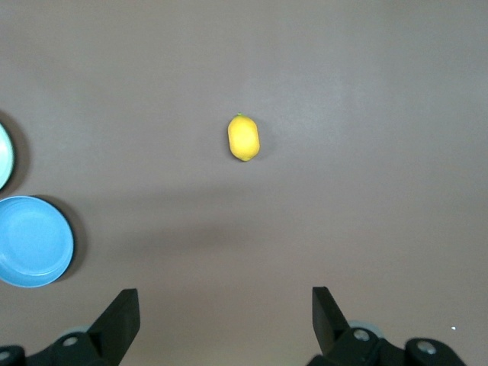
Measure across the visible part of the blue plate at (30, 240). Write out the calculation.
True size: about 19.6 cm
Edges: (37, 197), (37, 287)
Size in the image = 287 - 197 = 90 px
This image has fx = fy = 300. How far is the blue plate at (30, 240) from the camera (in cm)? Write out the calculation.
Distance from the camera = focal length * true size / size in the image = 300 * 19.6 / 90 = 65.3 cm
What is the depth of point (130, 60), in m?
0.588
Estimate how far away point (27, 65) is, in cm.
59.4
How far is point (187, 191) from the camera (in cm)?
62.2
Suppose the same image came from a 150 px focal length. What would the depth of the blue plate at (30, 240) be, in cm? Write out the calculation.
Distance from the camera = focal length * true size / size in the image = 150 * 19.6 / 90 = 32.7 cm
